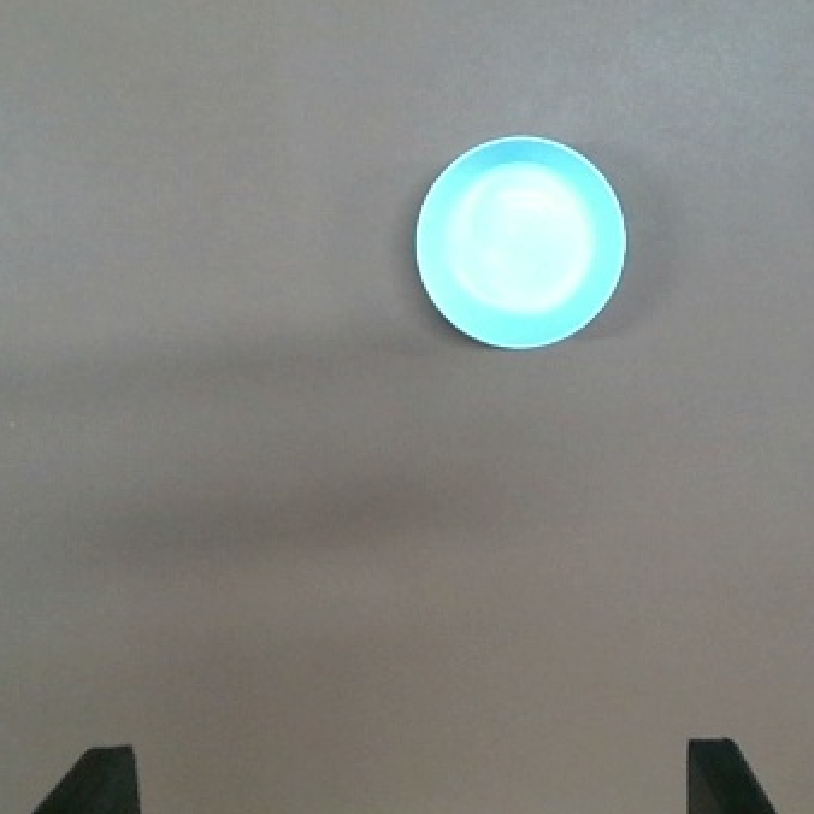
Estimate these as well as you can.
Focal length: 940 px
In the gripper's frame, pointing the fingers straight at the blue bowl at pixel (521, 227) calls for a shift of 4.2 cm to the right and 12.7 cm up.
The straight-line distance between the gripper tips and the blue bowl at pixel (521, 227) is 43.3 cm.
